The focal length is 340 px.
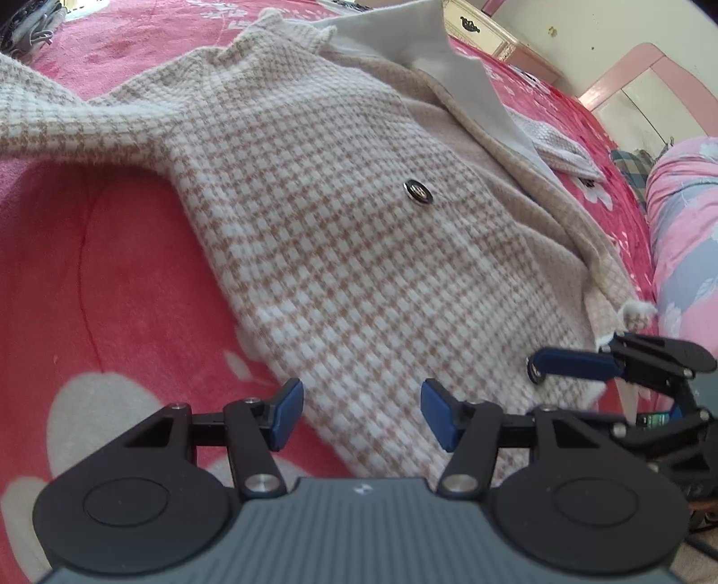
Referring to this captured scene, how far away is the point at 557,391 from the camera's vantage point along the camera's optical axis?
262 mm

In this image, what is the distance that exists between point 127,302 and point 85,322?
0.101 ft

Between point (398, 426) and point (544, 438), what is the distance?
0.406 ft

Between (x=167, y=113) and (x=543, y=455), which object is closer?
(x=543, y=455)

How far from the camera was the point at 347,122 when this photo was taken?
25.4 cm

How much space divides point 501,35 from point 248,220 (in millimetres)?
1399

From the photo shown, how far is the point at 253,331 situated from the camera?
0.590 feet

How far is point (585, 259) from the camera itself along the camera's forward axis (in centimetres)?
35.5

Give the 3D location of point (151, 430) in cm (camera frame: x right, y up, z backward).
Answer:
(-5.7, -3.3, -7.2)

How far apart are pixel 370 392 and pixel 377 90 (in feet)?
0.983

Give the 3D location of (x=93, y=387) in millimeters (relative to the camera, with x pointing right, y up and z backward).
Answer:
(-148, -45, -136)

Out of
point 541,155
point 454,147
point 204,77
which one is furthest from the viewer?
point 541,155

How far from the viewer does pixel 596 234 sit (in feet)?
1.160

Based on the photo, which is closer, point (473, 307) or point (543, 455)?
point (543, 455)

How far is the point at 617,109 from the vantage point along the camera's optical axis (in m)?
0.858

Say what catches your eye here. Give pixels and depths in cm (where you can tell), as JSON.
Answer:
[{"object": "pink flowered blanket", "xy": [112, 279], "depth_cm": 16.2}, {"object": "pink-and-blue quilt", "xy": [686, 234]}, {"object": "houndstooth knit jacket", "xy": [350, 234], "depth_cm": 22.2}]

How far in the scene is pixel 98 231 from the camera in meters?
0.168

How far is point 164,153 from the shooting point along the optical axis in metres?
0.190
